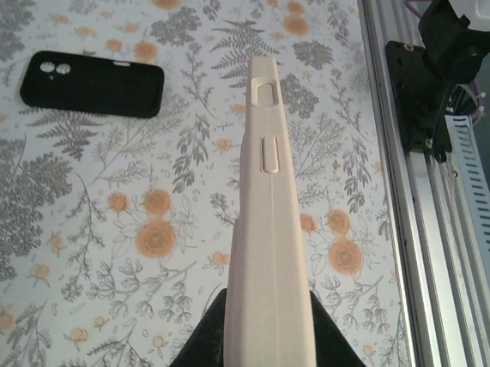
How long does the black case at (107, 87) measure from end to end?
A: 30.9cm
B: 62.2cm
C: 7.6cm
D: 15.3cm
D
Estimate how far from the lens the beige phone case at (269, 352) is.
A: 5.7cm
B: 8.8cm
A
